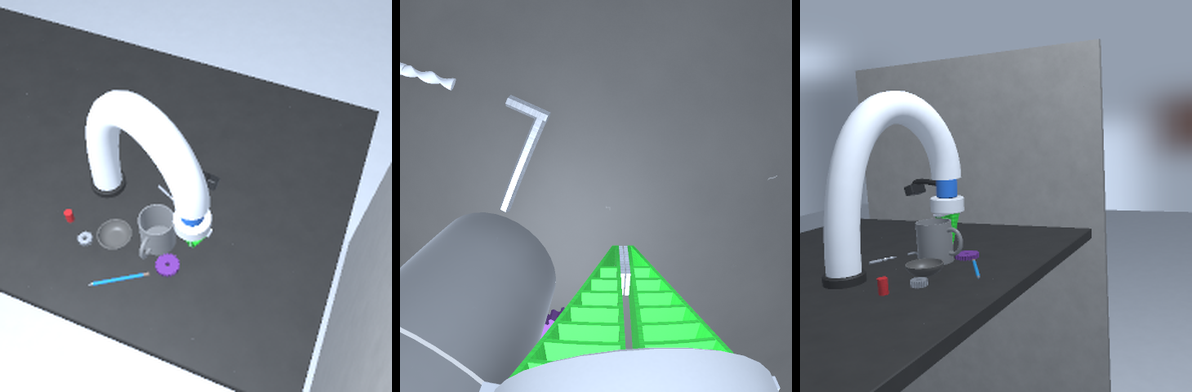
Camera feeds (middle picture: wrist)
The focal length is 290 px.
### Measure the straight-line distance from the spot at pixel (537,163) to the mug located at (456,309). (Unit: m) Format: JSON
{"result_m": 0.084}

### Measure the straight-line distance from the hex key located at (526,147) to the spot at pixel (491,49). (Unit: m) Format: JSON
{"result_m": 0.056}

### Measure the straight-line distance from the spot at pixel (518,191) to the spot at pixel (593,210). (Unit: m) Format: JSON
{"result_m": 0.042}

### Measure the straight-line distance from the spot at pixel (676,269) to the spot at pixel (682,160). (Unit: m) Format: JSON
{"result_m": 0.065}

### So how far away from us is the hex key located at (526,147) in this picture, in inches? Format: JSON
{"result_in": 5.5}

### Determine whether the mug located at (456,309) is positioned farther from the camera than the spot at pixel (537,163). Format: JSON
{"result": false}

